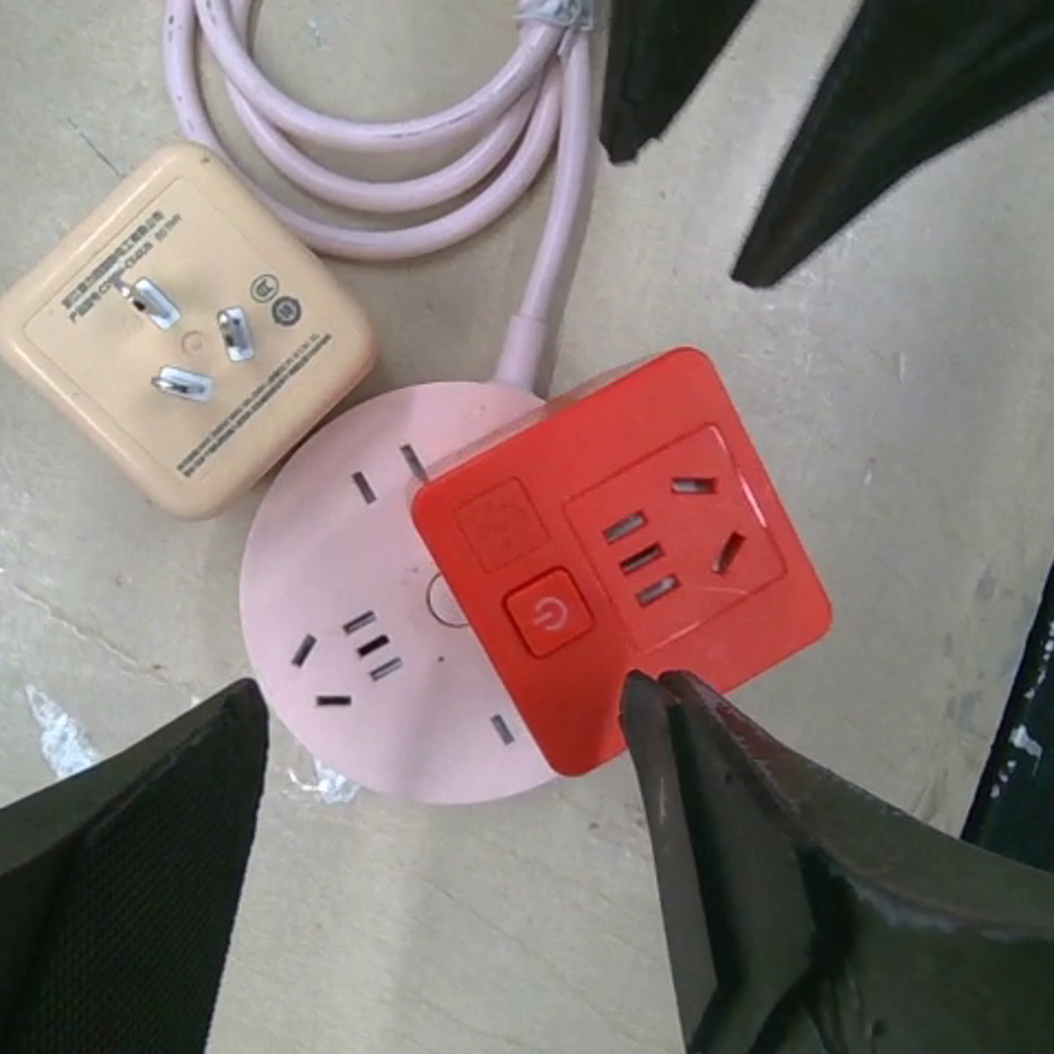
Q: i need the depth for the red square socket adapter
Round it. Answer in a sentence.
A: From the lens, the red square socket adapter is about 0.16 m away.
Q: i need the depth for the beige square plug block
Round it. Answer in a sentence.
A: From the lens, the beige square plug block is about 0.18 m away.
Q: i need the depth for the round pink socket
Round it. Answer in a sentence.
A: From the lens, the round pink socket is about 0.22 m away.
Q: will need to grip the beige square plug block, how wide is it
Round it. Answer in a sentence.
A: For the beige square plug block, the width is 0.06 m.
